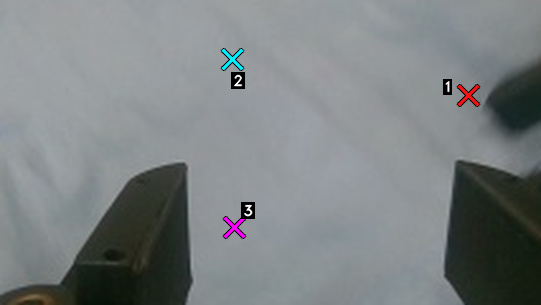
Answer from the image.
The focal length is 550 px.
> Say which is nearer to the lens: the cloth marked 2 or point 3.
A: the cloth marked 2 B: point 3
B
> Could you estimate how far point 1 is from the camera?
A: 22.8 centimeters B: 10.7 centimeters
A
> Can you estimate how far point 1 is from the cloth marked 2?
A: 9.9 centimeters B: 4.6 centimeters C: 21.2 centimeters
A
